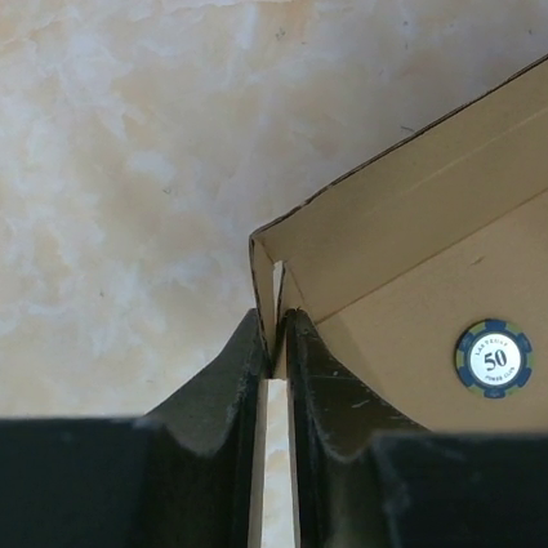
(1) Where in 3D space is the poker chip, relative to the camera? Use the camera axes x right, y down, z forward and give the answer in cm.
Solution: (11.1, 5.2, 28.4)
